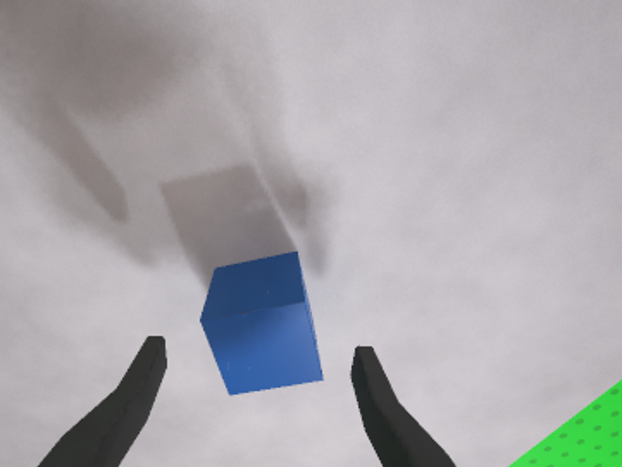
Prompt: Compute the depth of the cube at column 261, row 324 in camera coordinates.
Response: 13.4 cm

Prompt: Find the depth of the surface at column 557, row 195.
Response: 17.2 cm

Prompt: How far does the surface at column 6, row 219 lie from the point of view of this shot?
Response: 14.6 cm

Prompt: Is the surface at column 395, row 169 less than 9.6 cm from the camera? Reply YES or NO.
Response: NO

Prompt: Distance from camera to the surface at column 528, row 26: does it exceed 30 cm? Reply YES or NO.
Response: NO

